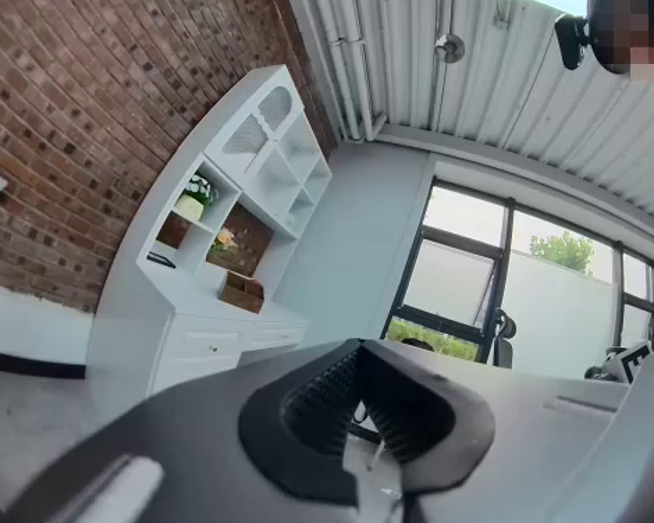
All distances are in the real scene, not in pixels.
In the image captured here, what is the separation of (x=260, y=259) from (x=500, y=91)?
8.534 ft

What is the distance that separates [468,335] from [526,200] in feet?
5.390

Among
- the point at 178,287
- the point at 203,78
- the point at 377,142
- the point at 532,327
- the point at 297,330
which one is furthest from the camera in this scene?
the point at 377,142

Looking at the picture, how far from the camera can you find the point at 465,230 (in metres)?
1.923

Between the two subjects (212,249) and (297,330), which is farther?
(297,330)

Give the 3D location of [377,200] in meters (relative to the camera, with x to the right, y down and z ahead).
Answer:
(0.480, -0.581, 1.907)

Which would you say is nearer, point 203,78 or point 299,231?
point 203,78

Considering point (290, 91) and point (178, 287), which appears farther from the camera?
point (290, 91)

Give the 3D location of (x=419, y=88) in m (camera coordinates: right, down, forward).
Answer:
(0.822, -1.631, 1.454)

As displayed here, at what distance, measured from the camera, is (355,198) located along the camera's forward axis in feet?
6.502

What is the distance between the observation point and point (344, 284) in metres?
1.770

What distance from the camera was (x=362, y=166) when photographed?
2081 millimetres

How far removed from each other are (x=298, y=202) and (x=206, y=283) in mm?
1010

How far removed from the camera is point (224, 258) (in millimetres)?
1488

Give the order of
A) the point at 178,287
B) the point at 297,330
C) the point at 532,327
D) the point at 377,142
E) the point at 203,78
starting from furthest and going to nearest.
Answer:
1. the point at 377,142
2. the point at 532,327
3. the point at 297,330
4. the point at 203,78
5. the point at 178,287

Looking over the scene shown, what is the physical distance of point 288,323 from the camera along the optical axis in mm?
1189

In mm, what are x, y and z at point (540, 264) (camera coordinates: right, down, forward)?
(2220, 101, 1541)

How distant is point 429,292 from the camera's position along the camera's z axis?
1924 mm

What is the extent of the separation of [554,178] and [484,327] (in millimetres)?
1702

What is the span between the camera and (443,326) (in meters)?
1.722

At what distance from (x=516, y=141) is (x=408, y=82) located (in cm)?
127.5

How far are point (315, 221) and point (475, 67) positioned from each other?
1992mm

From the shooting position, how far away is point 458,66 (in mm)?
1071
